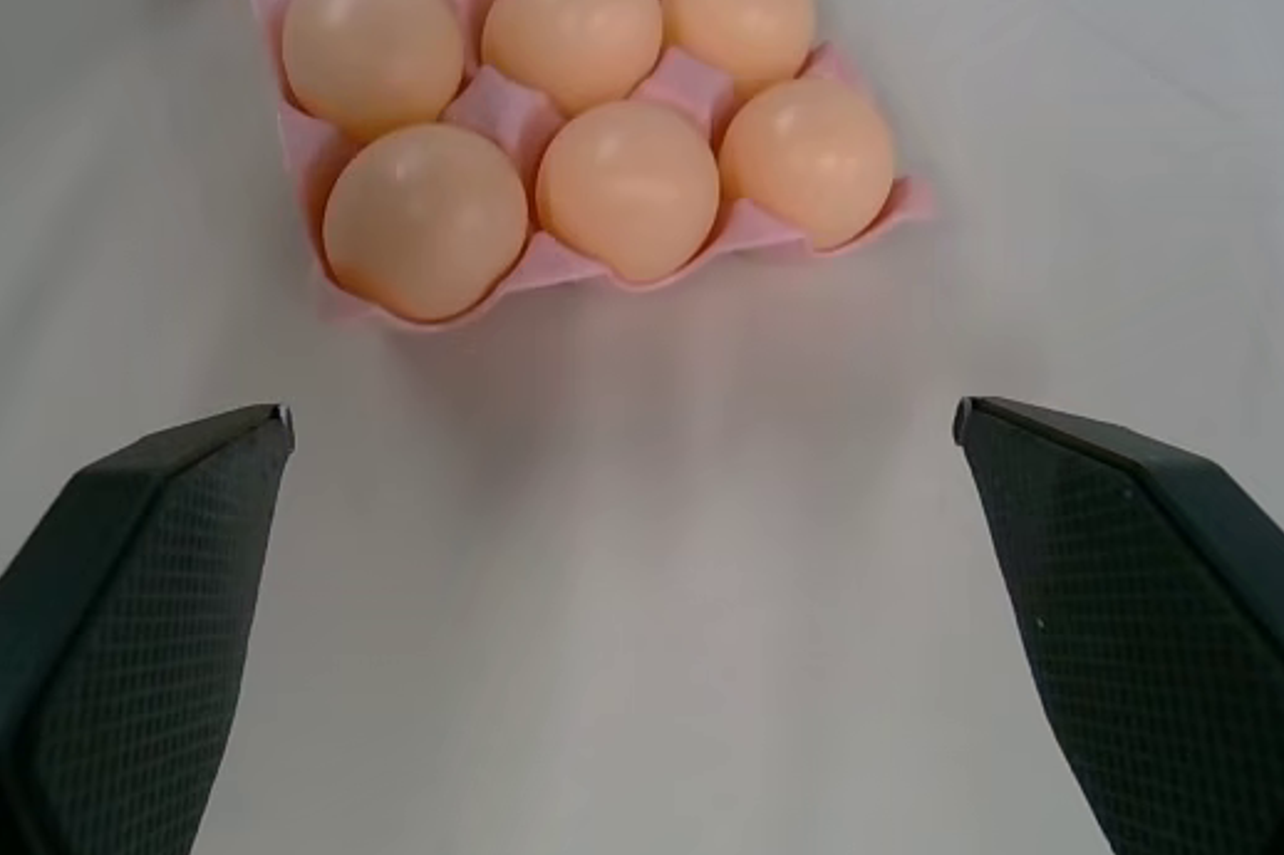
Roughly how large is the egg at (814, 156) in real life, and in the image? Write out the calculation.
Physical size ≈ 3.6 cm
Edge pixels: (739, 113), (887, 199)
Size in pixels = √((887 - 739)² + (199 - 113)²) = 171 px
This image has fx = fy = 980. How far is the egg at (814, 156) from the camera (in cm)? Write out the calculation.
Distance = focal length · physical size / size in pixels = 980 · 3.6 / 171 = 20.6 cm
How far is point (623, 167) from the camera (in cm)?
19.0
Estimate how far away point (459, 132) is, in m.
0.19
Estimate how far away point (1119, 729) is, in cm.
7.3
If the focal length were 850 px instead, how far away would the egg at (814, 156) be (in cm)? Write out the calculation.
Distance = focal length · physical size / size in pixels = 850 · 3.6 / 171 = 17.9 cm
